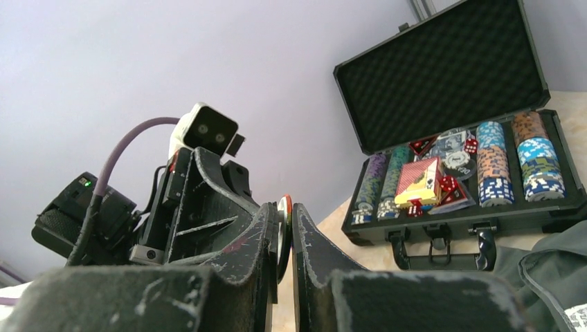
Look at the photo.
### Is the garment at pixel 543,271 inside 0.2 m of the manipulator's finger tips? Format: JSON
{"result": false}

